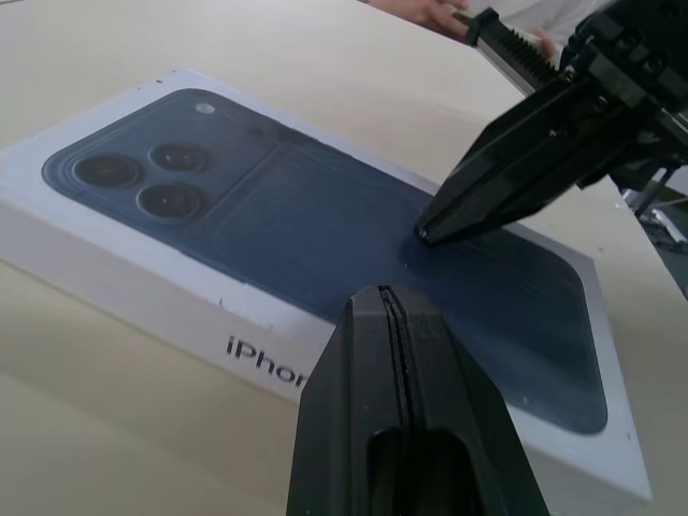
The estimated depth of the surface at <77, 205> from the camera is 11 cm.
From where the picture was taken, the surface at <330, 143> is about 16 cm away.
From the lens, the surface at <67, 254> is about 10 cm away.
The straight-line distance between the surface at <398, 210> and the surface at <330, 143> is 4 cm.
